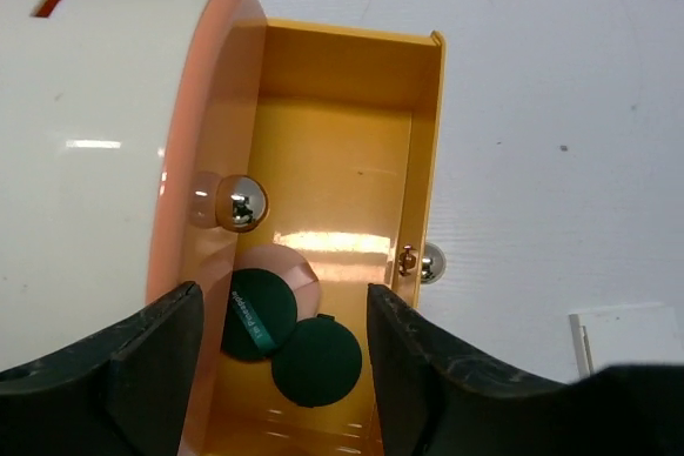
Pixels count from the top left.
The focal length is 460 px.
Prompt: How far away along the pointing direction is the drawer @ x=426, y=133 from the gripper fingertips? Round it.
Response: 12 cm

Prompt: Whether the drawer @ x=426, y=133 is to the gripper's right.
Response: yes

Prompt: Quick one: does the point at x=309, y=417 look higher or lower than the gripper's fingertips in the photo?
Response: lower

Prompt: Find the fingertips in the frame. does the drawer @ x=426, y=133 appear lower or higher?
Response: higher

